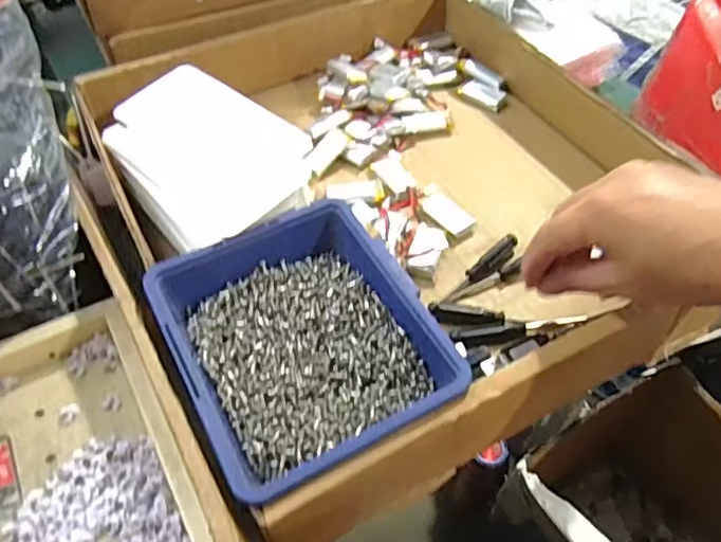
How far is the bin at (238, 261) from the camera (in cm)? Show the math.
Edge pixels: (188, 395), (416, 292)
Actual size ≈ 13.3 cm
Size in pixels = sqrt((416 - 188)^2 + (395 - 292)^2) = 250 px
Focal length ≈ 600 px
Depth = focal length * actual size / size in pixels = 600 * 13.3 / 250 = 31.9 cm
